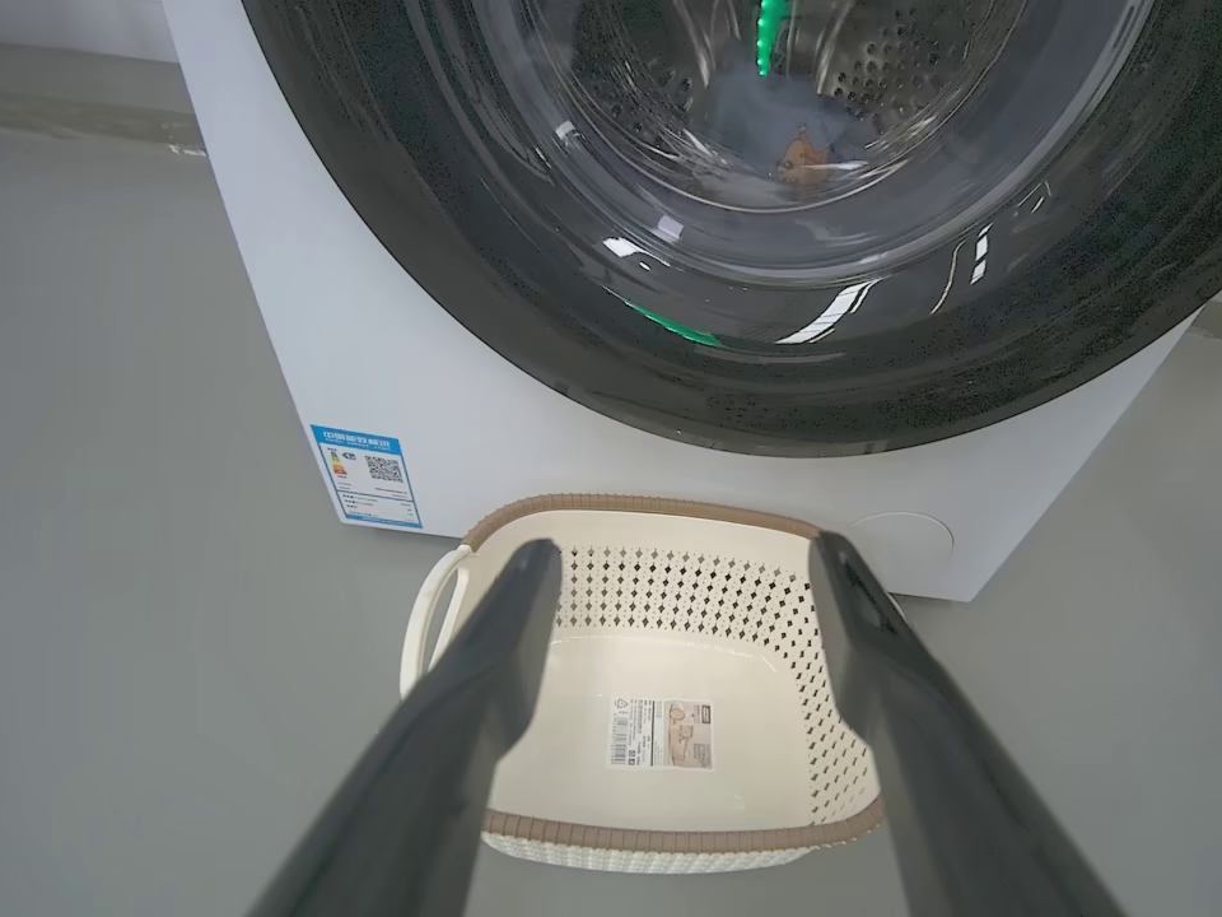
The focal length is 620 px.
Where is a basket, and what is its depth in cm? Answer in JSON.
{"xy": [689, 766], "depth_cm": 43.7}
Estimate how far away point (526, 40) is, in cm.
30.2
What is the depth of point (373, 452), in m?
0.461
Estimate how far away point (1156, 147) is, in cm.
27.7
